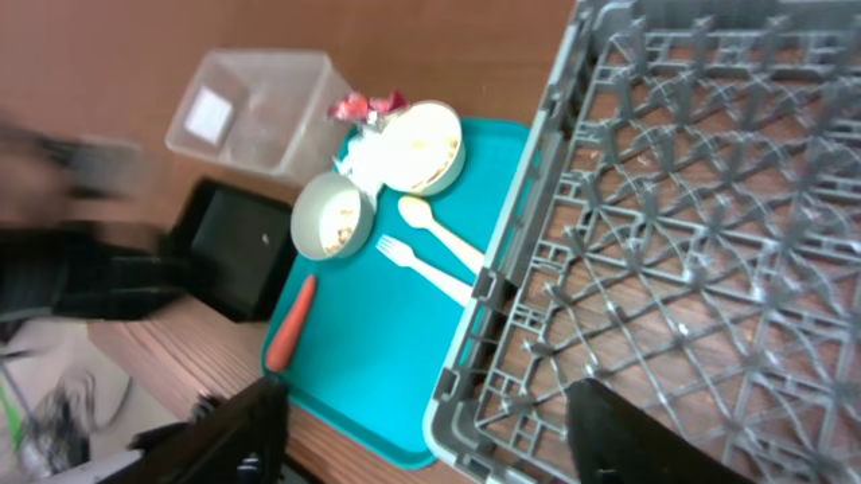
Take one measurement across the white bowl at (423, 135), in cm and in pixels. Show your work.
Actual span ~ 12.1 cm
Edge pixels: (422, 102), (422, 195)
Span in the image = 195 - 102 = 93 px
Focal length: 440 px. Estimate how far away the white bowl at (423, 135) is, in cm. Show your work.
Distance = focal length * actual span / span in the image = 440 * 12.1 / 93 = 57.2 cm
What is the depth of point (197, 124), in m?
0.76
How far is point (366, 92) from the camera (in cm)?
68.7
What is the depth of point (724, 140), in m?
0.41
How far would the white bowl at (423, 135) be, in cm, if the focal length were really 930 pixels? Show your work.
Distance = focal length * actual span / span in the image = 930 * 12.1 / 93 = 121.0 cm
